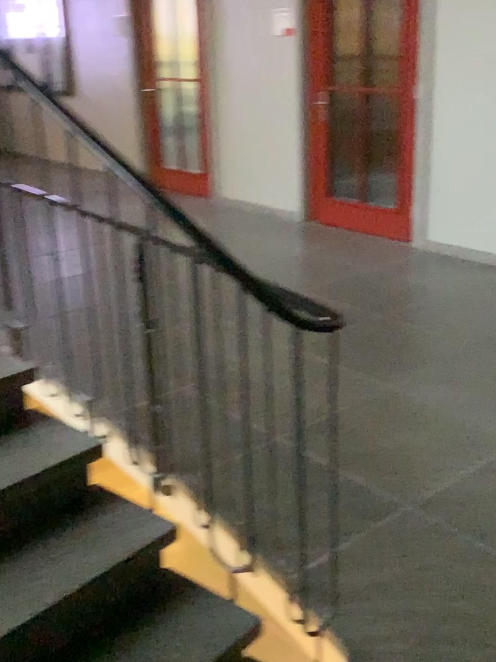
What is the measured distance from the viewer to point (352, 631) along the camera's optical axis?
2.19m

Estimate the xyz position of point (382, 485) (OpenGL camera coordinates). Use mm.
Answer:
(478, -546, -2857)

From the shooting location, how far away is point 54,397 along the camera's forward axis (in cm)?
375

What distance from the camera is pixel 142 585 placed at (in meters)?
2.16

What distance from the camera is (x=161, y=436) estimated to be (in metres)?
3.12

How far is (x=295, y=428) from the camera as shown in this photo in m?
2.60

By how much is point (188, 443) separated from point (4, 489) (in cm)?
113

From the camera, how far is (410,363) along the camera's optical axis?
3852 mm

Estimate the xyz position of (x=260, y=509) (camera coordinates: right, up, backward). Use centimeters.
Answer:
(4, -59, -272)

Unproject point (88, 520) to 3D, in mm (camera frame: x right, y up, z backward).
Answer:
(-433, -516, -2260)

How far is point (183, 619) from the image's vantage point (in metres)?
2.05

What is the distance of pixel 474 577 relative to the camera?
93.0 inches

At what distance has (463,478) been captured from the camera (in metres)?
2.88
